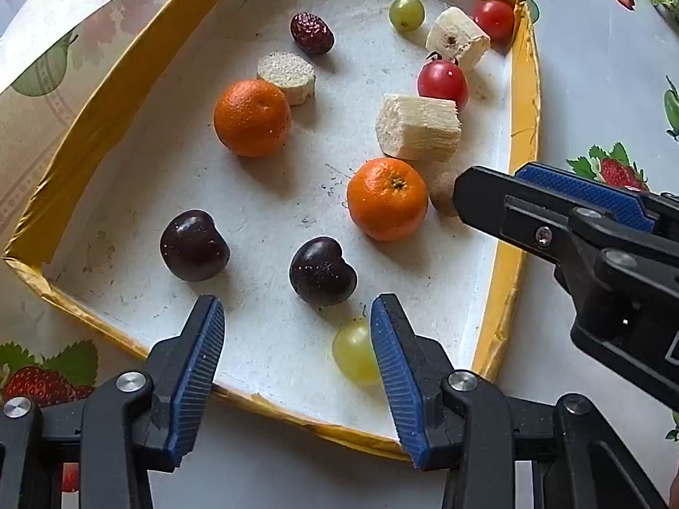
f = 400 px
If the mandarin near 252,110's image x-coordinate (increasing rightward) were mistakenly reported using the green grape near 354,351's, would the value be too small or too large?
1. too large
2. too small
1
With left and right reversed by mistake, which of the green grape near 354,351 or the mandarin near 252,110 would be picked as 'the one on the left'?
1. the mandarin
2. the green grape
2
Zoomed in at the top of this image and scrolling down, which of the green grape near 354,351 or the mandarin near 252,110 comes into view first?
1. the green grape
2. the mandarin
2
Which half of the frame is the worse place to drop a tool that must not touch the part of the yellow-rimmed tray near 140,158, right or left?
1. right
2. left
2
